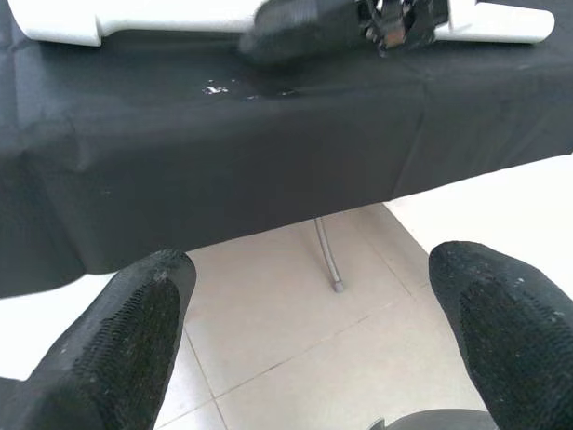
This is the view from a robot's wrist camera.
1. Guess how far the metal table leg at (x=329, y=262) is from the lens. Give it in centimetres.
98 centimetres.
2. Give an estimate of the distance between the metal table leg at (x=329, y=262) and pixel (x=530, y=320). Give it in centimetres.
92 centimetres.
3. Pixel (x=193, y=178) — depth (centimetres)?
24 centimetres.
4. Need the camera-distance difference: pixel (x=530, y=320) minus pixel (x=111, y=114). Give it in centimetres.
-14 centimetres.
